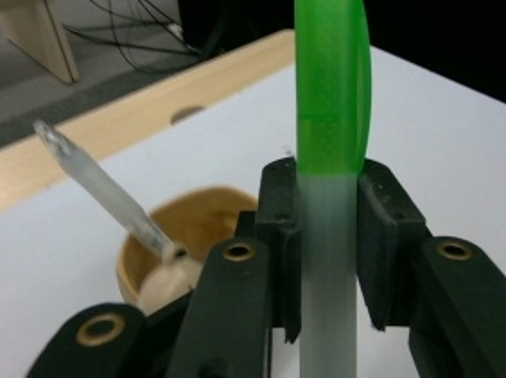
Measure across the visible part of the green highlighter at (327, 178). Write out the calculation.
True size ≈ 1.3 cm
Edge pixels: (298, 179), (358, 178)
Size in pixels = √((358 − 298)² + (179 − 178)²) = 60 px
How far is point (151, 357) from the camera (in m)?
0.062
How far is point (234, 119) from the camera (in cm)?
37.9
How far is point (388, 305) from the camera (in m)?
0.075
